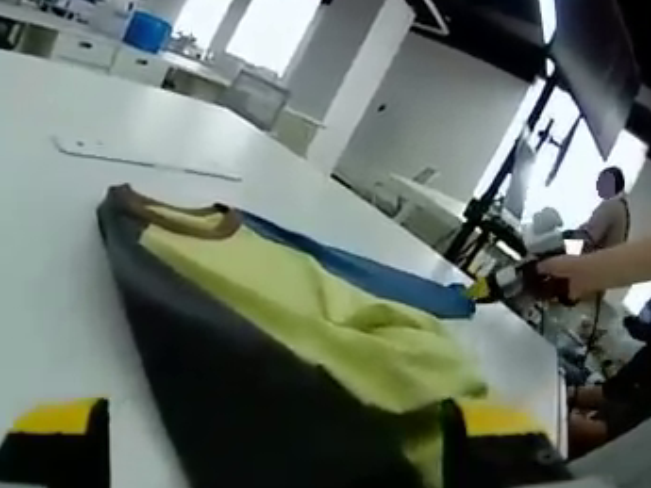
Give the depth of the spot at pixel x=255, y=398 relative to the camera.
Approx. 19 cm

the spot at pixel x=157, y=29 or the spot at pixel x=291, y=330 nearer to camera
The spot at pixel x=291, y=330

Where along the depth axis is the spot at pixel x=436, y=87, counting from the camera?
Approx. 508 cm

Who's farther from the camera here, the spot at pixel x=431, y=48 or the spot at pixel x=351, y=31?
The spot at pixel x=431, y=48

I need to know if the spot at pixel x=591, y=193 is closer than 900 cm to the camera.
Yes

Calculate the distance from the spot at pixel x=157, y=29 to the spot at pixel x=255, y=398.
Approx. 284 cm

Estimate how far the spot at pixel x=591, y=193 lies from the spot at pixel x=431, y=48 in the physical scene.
Approx. 292 cm

